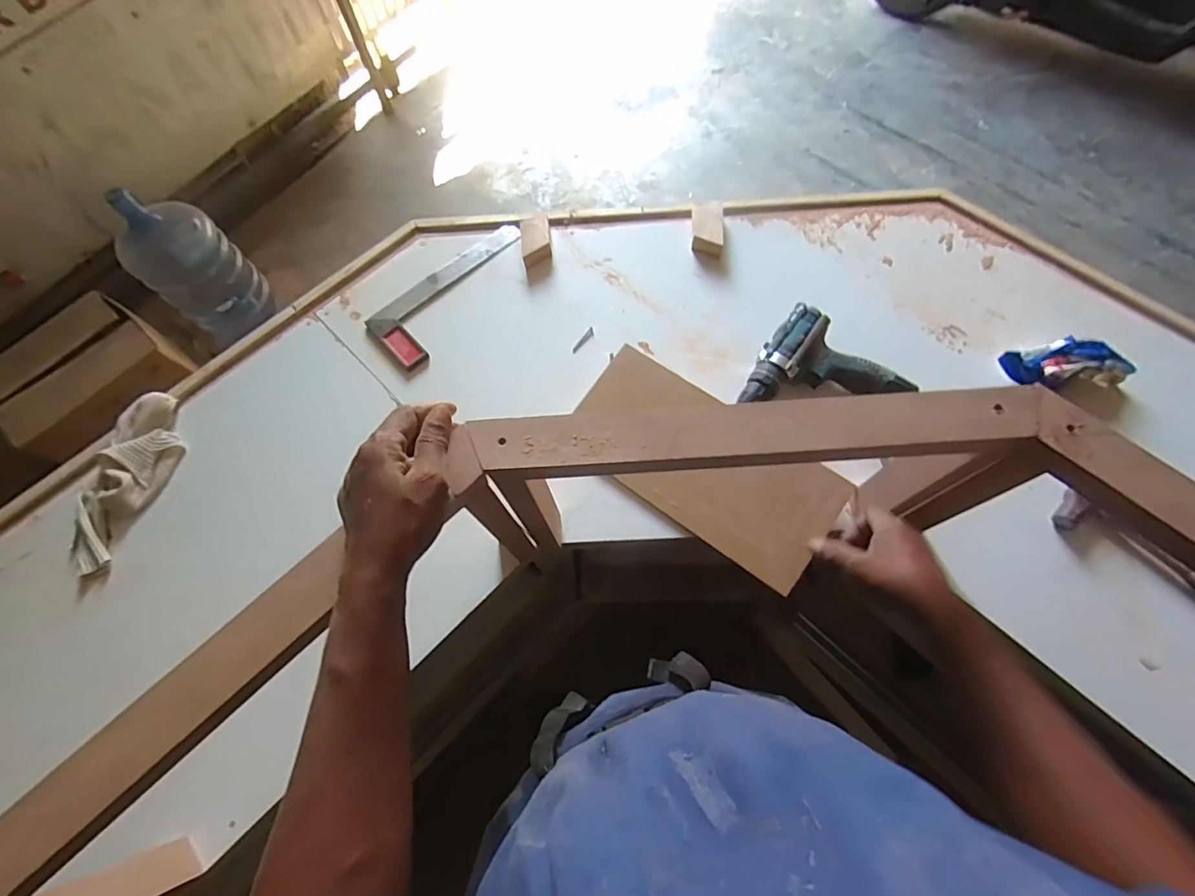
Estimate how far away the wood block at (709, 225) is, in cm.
84.6
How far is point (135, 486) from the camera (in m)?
0.709
